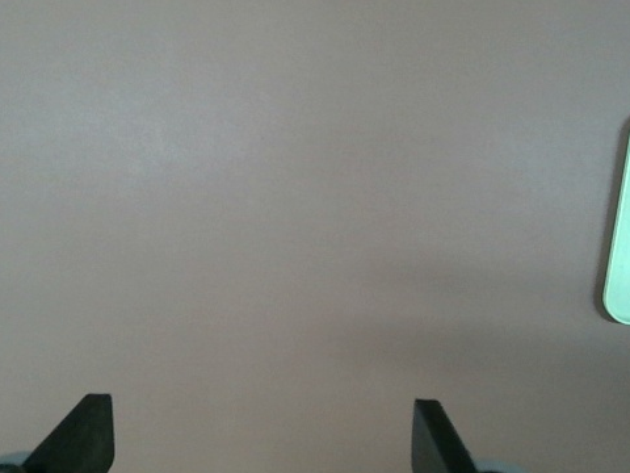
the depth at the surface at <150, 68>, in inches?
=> Approx. 24.2 inches
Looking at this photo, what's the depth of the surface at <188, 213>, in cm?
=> Approx. 63.0 centimeters
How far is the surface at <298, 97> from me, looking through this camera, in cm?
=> Approx. 62.3 centimeters
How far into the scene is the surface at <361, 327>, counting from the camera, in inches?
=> Approx. 25.5 inches
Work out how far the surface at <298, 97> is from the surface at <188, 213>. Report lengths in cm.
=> Approx. 19.7 centimeters
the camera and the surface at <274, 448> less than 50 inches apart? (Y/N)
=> Y
